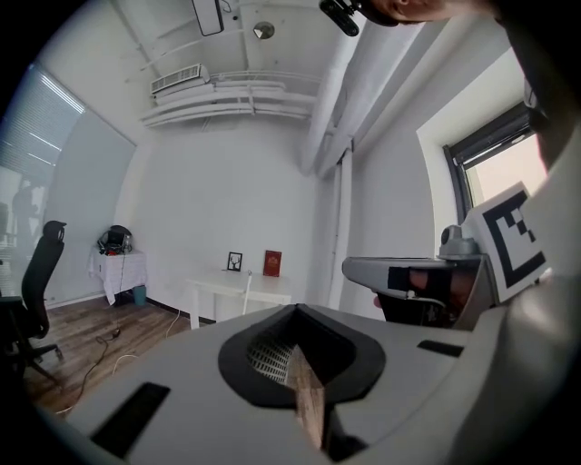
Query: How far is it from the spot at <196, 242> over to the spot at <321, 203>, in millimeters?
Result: 1566 mm
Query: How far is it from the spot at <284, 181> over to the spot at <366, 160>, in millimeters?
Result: 915 mm
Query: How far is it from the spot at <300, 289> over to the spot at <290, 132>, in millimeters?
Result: 2043 mm
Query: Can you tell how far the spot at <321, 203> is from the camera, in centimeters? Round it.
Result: 158 cm
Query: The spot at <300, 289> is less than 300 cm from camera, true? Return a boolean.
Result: true
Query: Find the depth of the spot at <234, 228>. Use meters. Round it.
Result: 1.49 m
